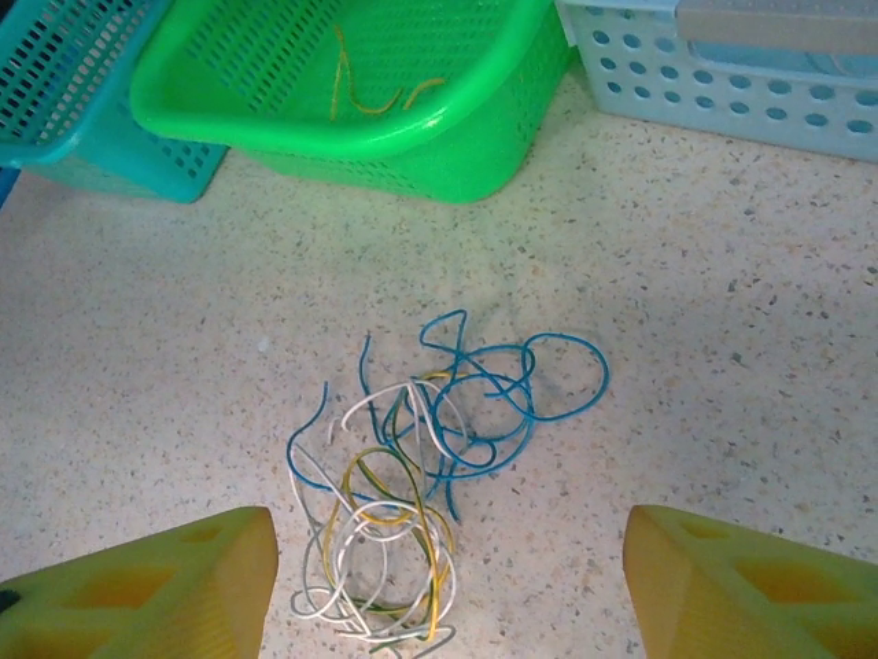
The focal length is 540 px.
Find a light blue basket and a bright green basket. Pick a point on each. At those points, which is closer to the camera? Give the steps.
Light blue basket: at (812, 102), depth ≈ 20.2 cm
Bright green basket: at (233, 72), depth ≈ 36.0 cm
Depths: 20.2 < 36.0
Answer: light blue basket
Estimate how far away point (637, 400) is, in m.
0.222
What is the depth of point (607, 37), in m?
0.230
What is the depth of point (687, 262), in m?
0.234
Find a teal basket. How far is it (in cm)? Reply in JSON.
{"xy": [72, 131], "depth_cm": 31.0}
